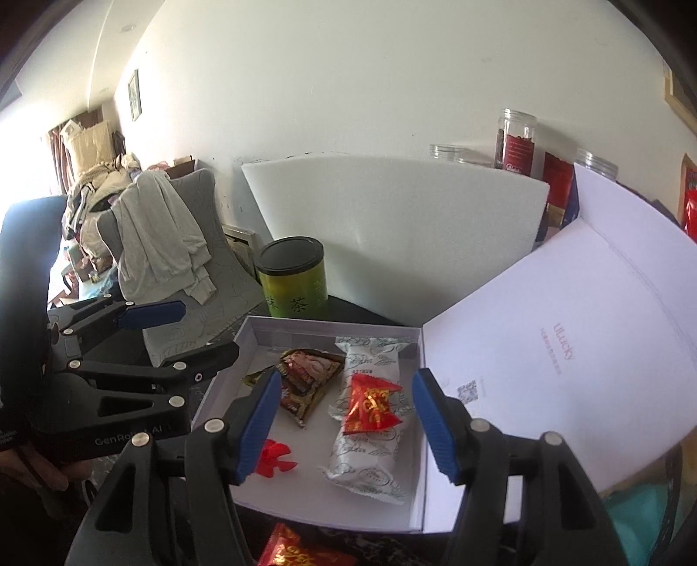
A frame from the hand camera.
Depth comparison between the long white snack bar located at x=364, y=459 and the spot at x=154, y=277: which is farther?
spot at x=154, y=277

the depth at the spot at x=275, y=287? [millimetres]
309

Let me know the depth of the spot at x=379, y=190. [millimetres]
252

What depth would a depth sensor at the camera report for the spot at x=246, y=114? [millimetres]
608

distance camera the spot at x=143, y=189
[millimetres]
627

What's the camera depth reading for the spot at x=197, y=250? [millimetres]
783

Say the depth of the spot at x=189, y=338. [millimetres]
740

